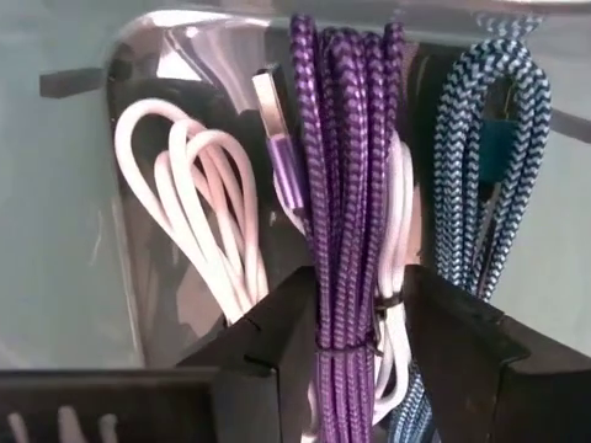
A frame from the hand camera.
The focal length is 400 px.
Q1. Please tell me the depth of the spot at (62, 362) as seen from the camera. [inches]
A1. The depth is 6.2 inches.

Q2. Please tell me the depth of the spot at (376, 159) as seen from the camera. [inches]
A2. The depth is 3.6 inches.

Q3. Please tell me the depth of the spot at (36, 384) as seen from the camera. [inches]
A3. The depth is 1.4 inches.

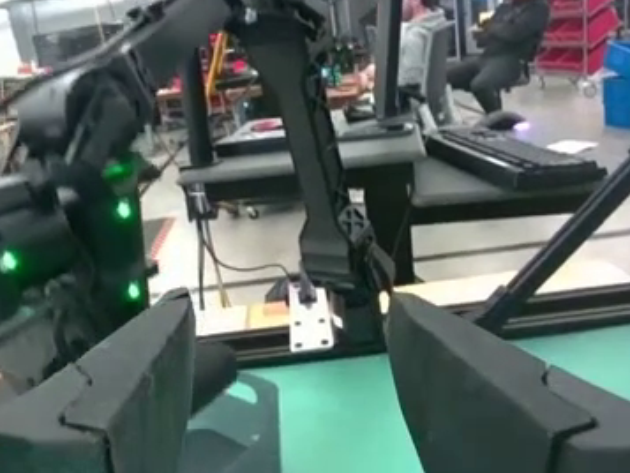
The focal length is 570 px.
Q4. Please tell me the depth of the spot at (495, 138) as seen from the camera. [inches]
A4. The depth is 47.1 inches.

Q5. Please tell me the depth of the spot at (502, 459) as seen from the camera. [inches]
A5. The depth is 2.9 inches.

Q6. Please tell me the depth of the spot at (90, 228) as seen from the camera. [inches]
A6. The depth is 13.5 inches.

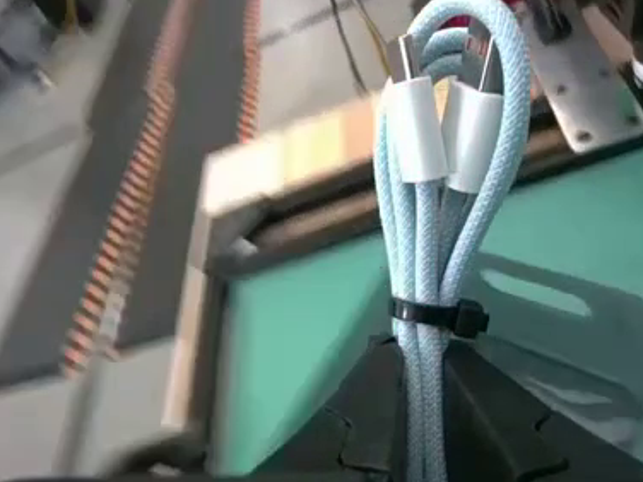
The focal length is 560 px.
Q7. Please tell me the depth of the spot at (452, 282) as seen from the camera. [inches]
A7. The depth is 3.7 inches.

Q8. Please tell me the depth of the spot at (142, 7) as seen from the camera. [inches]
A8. The depth is 138.4 inches.

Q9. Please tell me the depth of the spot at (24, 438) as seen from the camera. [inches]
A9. The depth is 70.1 inches.

